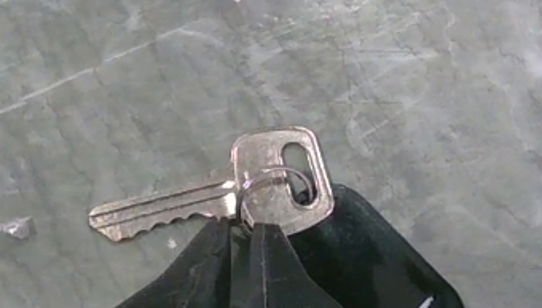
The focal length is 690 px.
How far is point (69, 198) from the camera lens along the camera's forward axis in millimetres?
152

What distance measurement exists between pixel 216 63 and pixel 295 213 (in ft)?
0.13

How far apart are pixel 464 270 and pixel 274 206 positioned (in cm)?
4.7

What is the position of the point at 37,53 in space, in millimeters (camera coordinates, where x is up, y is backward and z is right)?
(23, -156, -53)

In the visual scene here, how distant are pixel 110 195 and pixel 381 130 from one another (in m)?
0.06

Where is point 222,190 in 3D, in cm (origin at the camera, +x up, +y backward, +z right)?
(-0.8, -15.5, -1.1)

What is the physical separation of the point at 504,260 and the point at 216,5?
0.09 m

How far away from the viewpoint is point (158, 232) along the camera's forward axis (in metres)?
0.15

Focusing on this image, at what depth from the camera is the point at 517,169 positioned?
16.4cm

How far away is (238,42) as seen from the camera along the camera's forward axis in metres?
0.16

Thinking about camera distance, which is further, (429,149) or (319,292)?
(429,149)

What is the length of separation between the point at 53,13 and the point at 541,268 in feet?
0.42

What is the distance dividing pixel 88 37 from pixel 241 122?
1.57 inches

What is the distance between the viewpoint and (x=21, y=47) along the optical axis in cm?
15.6

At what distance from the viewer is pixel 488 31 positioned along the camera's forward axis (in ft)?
0.55

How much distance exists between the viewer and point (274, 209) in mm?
154

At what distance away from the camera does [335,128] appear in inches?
6.34

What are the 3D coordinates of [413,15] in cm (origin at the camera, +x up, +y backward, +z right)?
(3.3, -16.7, 3.4)

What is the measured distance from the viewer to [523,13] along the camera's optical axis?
0.559 feet
